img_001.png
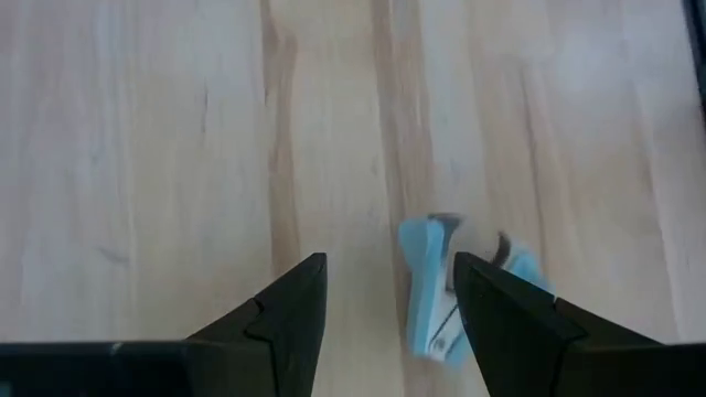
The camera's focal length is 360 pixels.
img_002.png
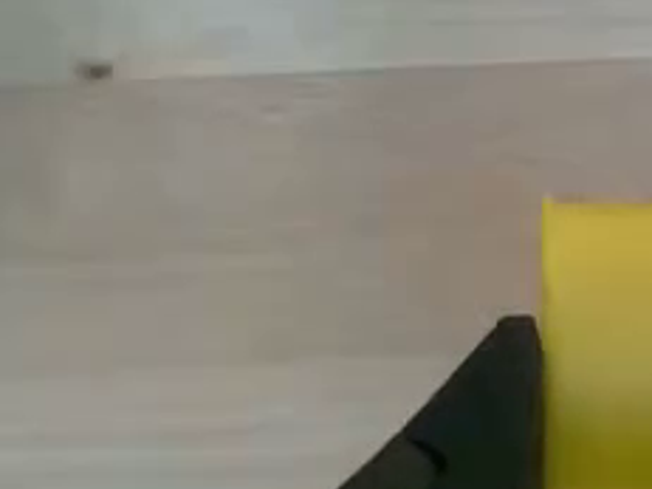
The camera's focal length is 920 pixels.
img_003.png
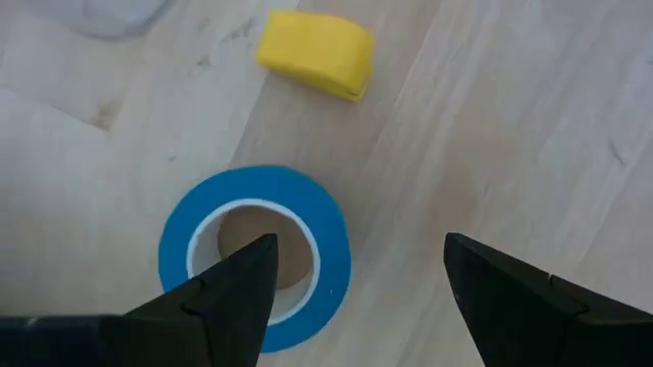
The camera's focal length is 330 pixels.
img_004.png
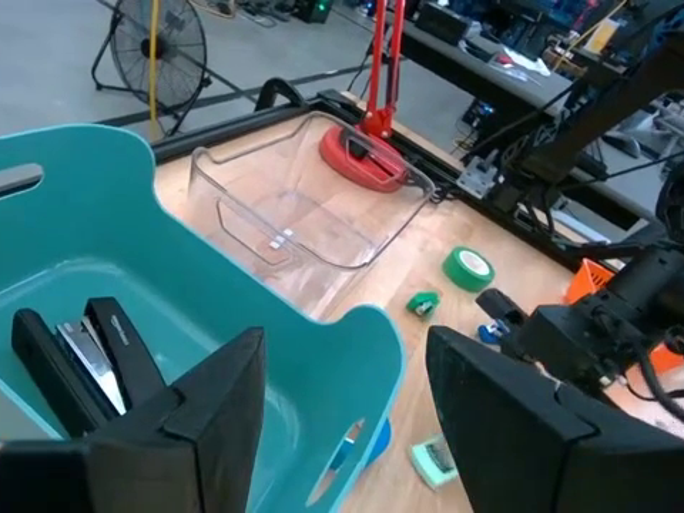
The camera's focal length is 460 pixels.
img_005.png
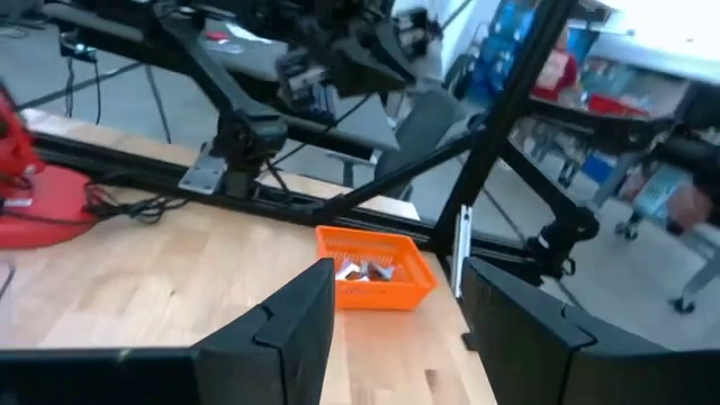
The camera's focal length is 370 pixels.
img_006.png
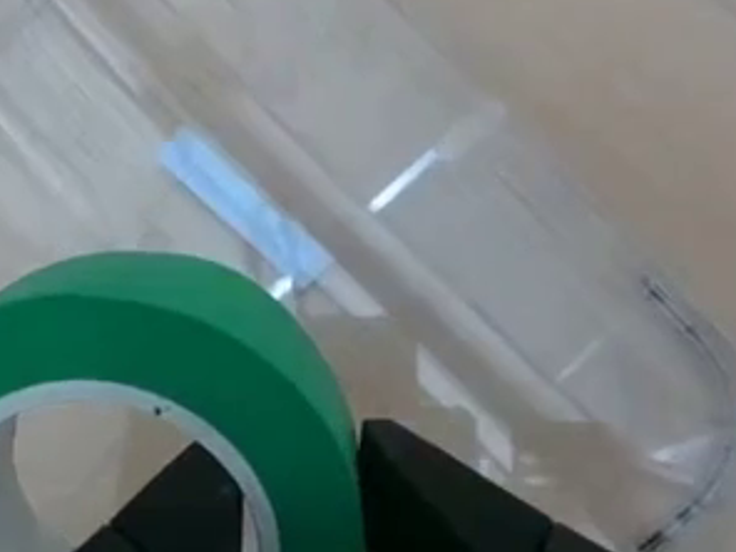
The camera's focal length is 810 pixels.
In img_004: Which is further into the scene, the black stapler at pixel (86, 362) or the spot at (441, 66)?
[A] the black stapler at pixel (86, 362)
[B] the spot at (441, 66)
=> [B] the spot at (441, 66)
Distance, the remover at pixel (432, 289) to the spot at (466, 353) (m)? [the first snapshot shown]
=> 0.03 m
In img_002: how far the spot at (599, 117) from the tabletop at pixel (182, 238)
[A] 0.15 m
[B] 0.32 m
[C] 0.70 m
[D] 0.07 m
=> [D] 0.07 m
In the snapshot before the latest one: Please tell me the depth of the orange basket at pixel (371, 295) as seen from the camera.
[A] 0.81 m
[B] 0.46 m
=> [B] 0.46 m
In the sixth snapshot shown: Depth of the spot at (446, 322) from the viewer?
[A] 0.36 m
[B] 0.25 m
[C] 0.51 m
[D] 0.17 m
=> [D] 0.17 m
